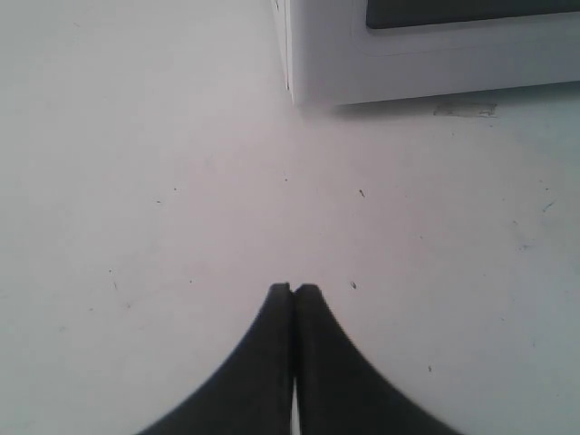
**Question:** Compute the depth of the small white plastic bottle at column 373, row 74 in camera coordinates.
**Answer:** small white plastic bottle not found

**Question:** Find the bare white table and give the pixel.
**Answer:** column 182, row 181

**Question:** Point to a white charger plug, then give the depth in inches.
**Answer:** not visible

